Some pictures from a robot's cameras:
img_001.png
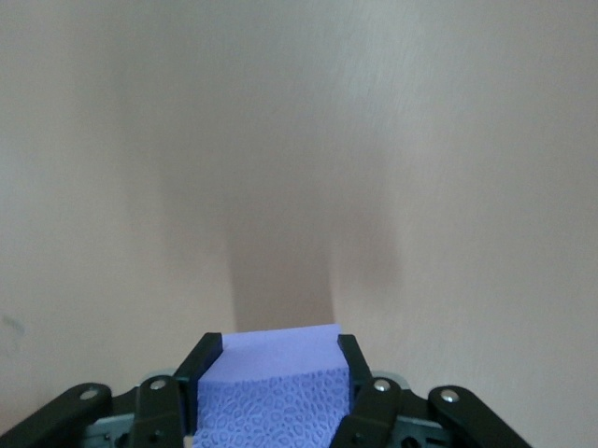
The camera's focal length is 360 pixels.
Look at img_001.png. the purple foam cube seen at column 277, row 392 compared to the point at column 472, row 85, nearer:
the purple foam cube seen at column 277, row 392
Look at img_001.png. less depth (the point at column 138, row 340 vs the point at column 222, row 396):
the point at column 222, row 396
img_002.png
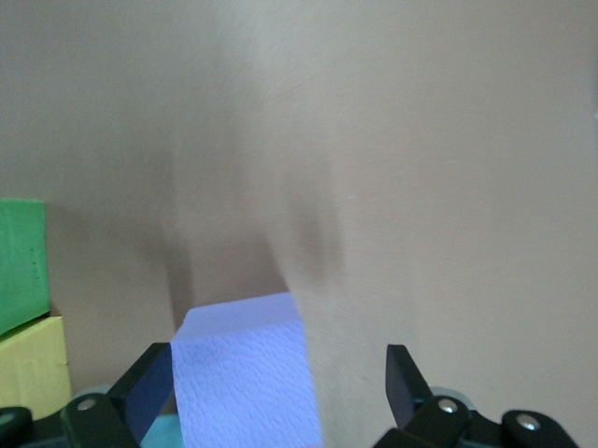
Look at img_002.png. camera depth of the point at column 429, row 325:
235 millimeters
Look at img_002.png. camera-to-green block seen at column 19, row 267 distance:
178 millimeters
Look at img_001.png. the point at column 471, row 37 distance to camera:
219 millimeters
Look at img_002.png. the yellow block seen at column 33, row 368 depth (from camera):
176 millimeters
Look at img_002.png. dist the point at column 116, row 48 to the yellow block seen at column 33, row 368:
173 millimeters
